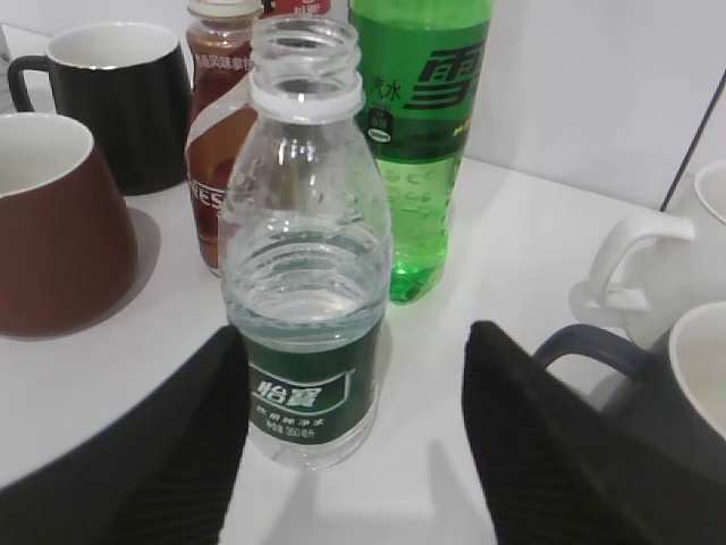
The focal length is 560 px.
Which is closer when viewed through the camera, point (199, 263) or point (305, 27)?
point (305, 27)

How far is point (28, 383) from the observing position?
0.249 m

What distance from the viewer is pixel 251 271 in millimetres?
158

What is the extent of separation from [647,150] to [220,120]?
0.286 metres

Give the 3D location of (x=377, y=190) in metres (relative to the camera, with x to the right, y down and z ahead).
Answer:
(0.003, -0.019, 0.169)

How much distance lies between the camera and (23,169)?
0.964ft

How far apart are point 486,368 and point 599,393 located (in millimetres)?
183

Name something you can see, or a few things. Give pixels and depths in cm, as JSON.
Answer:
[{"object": "uncapped cestbon", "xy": [305, 250], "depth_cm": 15.6}]

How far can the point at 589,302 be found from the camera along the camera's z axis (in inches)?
12.22

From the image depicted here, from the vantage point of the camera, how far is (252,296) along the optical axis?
0.521ft

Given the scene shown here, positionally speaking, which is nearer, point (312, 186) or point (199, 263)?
point (312, 186)

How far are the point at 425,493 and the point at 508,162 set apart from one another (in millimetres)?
288

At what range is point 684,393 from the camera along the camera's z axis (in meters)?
0.165

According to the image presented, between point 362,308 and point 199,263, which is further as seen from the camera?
point 199,263

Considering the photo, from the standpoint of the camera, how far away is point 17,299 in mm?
253

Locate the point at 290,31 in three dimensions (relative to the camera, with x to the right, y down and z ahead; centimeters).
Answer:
(-2.0, -5.8, 14.8)

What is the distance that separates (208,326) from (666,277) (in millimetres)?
223

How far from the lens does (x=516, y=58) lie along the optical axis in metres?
0.387
